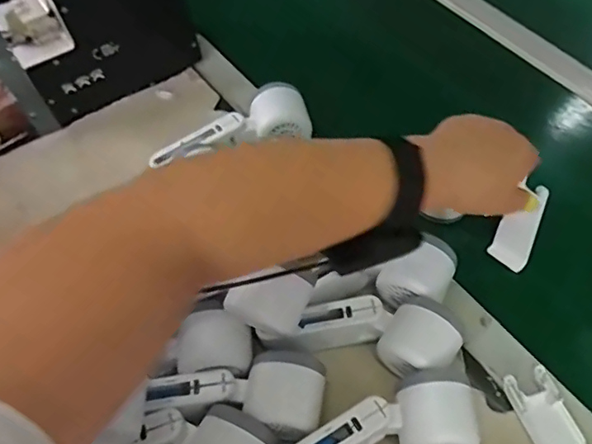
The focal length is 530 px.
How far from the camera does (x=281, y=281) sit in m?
0.41

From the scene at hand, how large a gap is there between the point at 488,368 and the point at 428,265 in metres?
0.10

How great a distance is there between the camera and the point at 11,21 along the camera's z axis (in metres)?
0.58

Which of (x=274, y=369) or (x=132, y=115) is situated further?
(x=132, y=115)

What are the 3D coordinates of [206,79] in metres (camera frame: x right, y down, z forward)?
(-0.103, -0.169, 0.673)

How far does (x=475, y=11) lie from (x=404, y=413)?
578 millimetres

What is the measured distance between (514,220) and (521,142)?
0.432 ft

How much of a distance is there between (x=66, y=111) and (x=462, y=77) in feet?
1.90

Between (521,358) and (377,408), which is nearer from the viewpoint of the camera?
(377,408)

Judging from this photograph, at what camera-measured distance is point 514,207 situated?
0.39 meters

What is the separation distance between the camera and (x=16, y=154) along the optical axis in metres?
0.61

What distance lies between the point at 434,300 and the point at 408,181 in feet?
0.44

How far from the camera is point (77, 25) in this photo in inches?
22.10

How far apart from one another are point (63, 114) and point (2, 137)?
0.212ft

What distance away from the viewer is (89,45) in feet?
1.91

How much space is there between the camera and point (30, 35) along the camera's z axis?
0.58 meters

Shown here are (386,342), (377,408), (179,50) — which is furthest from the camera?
(179,50)

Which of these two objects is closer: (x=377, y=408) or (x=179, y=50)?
(x=377, y=408)

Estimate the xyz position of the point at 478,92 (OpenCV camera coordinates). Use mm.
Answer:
(295, -206, 841)

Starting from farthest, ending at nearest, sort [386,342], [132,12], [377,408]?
[132,12] → [386,342] → [377,408]

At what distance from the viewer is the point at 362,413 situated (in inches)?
14.66

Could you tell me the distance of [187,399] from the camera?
15.60 inches

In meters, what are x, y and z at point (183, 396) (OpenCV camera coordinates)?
(-0.081, 0.130, 0.396)
